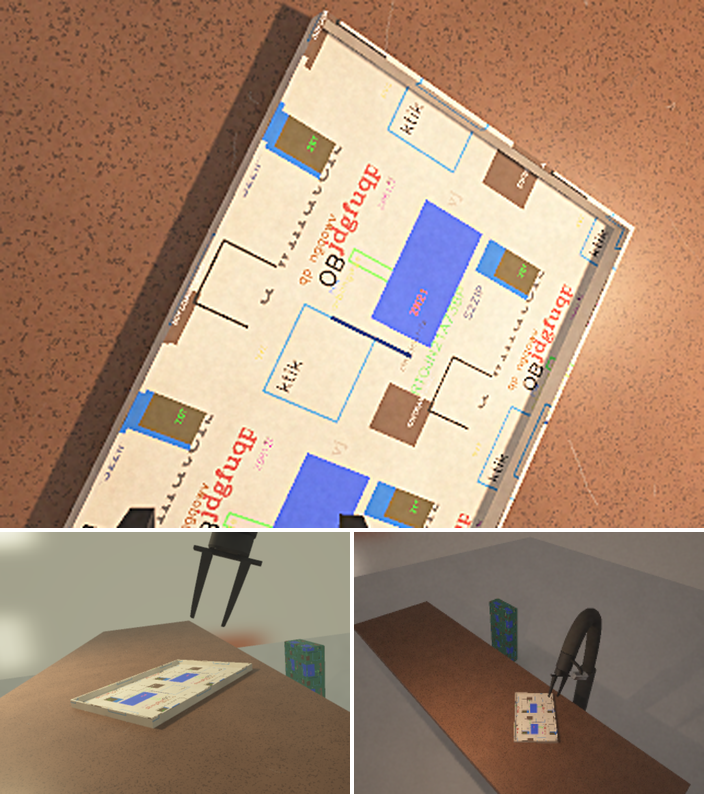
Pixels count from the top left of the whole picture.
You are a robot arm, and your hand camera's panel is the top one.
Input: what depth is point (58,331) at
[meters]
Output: 0.24 m
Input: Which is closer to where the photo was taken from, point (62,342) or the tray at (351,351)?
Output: point (62,342)
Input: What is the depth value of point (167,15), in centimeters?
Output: 25 cm
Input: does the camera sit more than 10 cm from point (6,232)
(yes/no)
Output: yes
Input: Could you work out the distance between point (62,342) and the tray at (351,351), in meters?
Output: 0.11 m
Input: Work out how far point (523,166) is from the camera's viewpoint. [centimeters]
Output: 32 cm
